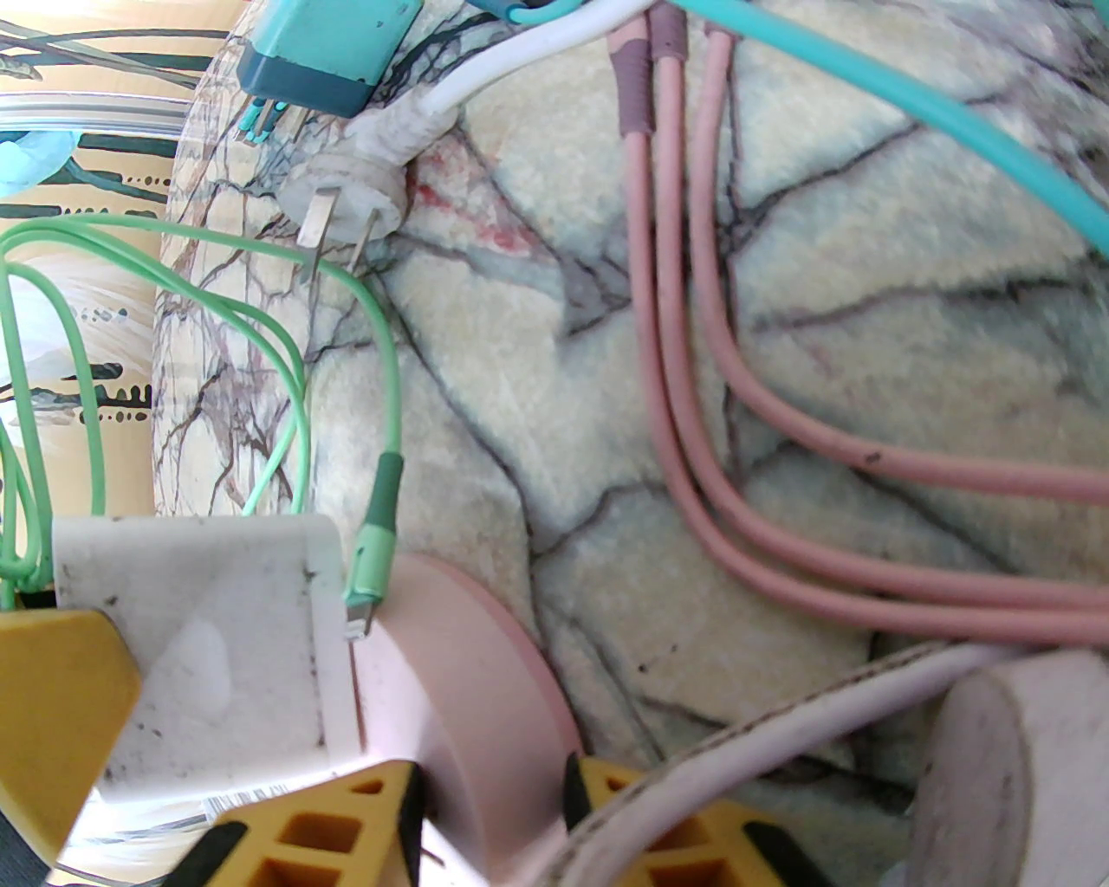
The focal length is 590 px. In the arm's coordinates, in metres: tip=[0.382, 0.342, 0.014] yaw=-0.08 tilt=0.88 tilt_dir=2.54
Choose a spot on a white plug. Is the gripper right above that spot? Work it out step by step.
White plug: pixel (364, 165)
Going straight down, the gripper lands at: (514, 738)
Offset right in the image ~ -0.048 m
Offset up in the image ~ 0.111 m
Image right, in the arm's axes = (cos(yaw), sin(yaw)) = (cos(-0.08), sin(-0.08)) = (0.997, -0.080)
Image up, in the arm's axes = (-sin(yaw), cos(yaw)) = (0.080, 0.997)
Move = offset right * image right + offset up * image up = -0.048 * (0.997, -0.080) + 0.111 * (0.080, 0.997) = (-0.039, 0.115) m
New position = tip + move = (0.382, 0.342) + (-0.039, 0.115) = (0.343, 0.457) m
Length of the move = sqrt((-0.039)**2 + 0.115**2) = 0.121 m
Lined up (within 0.02 m)? 0.121 >= 0.02, so no
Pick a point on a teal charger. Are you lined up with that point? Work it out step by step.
Teal charger: pixel (314, 54)
Going straight down, the gripper lands at: (514, 738)
Offset right in the image ~ -0.073 m
Offset up in the image ~ 0.157 m
Image right, in the arm's axes = (cos(yaw), sin(yaw)) = (cos(-0.08), sin(-0.08)) = (0.997, -0.080)
Image up, in the arm's axes = (-sin(yaw), cos(yaw)) = (0.080, 0.997)
Move = offset right * image right + offset up * image up = -0.073 * (0.997, -0.080) + 0.157 * (0.080, 0.997) = (-0.060, 0.162) m
New position = tip + move = (0.382, 0.342) + (-0.060, 0.162) = (0.322, 0.504) m
Length of the move = sqrt((-0.060)**2 + 0.162**2) = 0.173 m
Lined up (within 0.02 m)? 0.173 >= 0.02, so no
